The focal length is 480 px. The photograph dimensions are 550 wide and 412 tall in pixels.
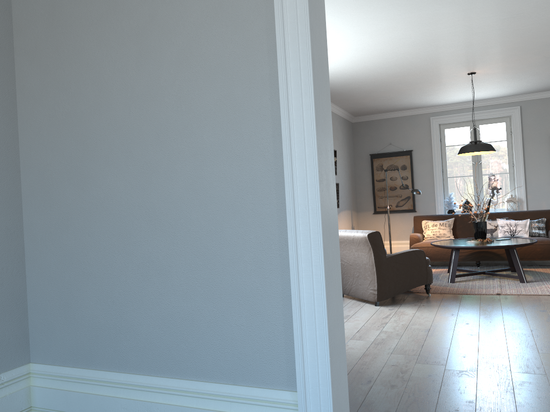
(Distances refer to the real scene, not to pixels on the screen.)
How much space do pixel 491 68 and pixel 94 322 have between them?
5.80 m

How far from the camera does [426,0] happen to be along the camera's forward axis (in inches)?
155

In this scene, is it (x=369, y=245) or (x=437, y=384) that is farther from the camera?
(x=369, y=245)

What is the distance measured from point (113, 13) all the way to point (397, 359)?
2759 mm

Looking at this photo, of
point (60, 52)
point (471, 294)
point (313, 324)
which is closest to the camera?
point (313, 324)

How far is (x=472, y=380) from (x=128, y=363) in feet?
6.49

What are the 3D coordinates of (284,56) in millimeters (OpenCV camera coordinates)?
(37, -577, 1871)

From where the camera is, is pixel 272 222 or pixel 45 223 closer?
pixel 272 222

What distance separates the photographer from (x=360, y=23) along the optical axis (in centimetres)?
435

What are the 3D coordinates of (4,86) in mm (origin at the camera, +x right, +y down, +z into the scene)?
(-1406, -604, 2471)

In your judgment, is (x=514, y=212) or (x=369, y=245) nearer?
(x=369, y=245)

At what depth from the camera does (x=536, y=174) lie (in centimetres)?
791

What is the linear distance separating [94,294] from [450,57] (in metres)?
4.87

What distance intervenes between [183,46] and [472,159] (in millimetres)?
7330

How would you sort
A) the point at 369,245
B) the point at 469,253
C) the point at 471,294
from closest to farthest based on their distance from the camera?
the point at 369,245 → the point at 471,294 → the point at 469,253

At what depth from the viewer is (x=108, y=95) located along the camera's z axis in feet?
7.48

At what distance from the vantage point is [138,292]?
2.22 meters

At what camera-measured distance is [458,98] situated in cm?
795

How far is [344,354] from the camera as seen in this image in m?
2.02

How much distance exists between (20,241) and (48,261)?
21cm

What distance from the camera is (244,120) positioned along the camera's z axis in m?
1.99

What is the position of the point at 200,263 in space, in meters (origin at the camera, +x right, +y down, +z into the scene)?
(-0.33, 0.27, 2.08)

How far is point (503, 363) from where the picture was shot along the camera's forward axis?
309 centimetres
